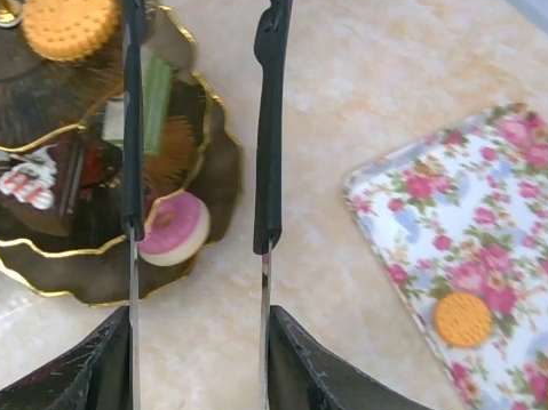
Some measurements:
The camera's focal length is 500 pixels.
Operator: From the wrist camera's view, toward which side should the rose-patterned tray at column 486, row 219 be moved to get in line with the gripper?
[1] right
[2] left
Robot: 2
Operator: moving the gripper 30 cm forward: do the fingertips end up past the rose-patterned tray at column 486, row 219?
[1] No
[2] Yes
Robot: 2
